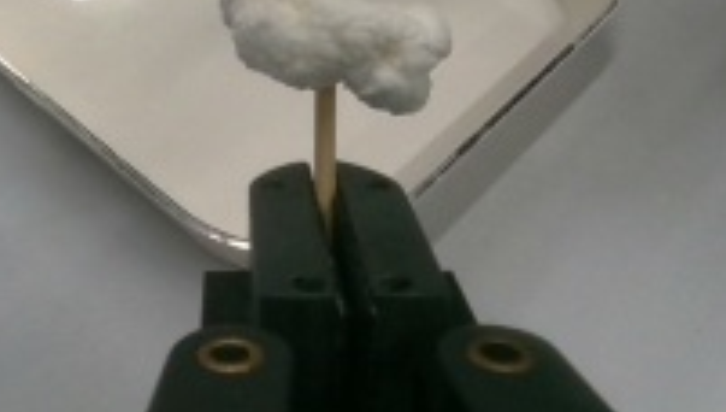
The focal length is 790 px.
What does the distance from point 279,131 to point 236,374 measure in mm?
123

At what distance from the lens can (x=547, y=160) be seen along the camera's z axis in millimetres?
198

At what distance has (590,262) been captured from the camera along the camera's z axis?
18.1cm

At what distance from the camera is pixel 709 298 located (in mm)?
181

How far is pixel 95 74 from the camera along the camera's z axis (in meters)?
0.187

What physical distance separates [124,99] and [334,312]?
0.405 ft

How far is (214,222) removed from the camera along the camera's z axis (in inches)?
6.56

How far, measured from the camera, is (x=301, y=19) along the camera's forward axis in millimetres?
95

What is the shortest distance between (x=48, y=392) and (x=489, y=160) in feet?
0.371

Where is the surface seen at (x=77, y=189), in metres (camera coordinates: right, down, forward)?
(-0.063, -0.004, 0.167)

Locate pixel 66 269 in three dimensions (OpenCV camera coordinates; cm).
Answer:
(-6.1, 1.3, 15.4)

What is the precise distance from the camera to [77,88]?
182mm

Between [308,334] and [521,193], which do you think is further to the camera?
[521,193]

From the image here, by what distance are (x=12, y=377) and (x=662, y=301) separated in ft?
0.439

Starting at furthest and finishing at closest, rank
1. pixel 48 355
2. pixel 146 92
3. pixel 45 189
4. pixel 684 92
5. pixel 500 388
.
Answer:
pixel 684 92, pixel 146 92, pixel 45 189, pixel 48 355, pixel 500 388

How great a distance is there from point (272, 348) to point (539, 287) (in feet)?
0.370

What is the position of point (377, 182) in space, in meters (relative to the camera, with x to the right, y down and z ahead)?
(0.001, -0.003, 0.101)

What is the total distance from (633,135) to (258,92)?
9.5 cm

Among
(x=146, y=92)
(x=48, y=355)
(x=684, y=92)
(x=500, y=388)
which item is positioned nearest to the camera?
(x=500, y=388)

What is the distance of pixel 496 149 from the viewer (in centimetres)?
19.7

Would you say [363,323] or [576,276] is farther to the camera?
[576,276]

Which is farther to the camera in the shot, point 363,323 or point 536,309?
point 536,309

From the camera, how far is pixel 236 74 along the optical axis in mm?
195
